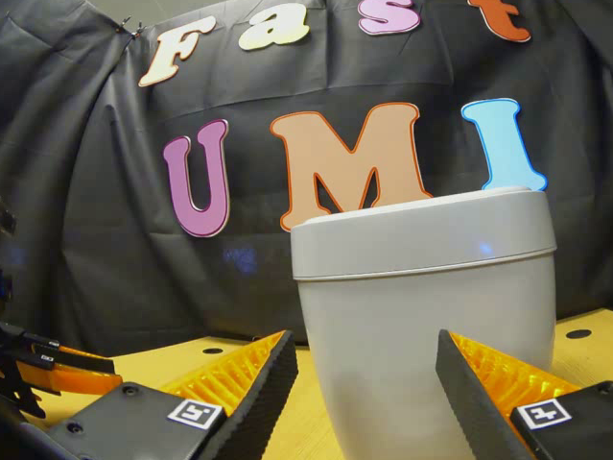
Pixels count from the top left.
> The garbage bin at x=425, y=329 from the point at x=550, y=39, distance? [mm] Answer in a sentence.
From the garbage bin at x=425, y=329 to the point at x=550, y=39 it is 1071 mm.
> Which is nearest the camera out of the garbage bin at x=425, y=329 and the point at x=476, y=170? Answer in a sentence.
Between the garbage bin at x=425, y=329 and the point at x=476, y=170, the lens is nearest to the garbage bin at x=425, y=329.
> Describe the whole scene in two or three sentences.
A pale grey bin with a lid stands on a yellow surface, between two gripper fingers with orange ribbed inner faces. Behind it hangs a black, wrinkled backdrop decorated with colorful letters spelling "Fast UMI". Part of another dark device with an orange piece shows at the left edge.
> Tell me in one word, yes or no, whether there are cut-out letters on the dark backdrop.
Yes
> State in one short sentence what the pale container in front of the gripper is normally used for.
It looks like a small bin, which is normally used for holding trash.
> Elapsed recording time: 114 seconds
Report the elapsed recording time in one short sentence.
The elapsed recording time is 114 seconds.
